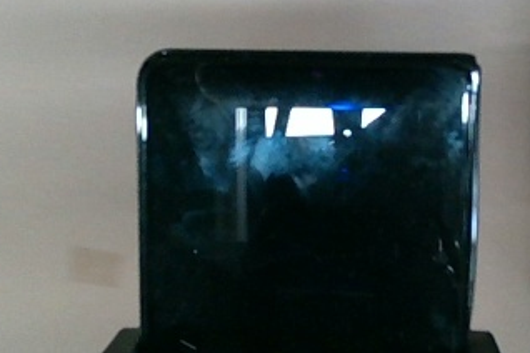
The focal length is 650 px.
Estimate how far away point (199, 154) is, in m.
0.135
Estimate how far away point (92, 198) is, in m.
0.383
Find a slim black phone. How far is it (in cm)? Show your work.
Position in the image: (309, 178)
Edges: (143, 281), (471, 286)
Apparent span = sqrt((471 - 143)**2 + (286 - 281)**2) = 328 px
Real span ~ 7.0 cm
Depth = focal length * real span / apparent span = 650 * 7.0 / 328 = 13.9 cm
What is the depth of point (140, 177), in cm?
13.8
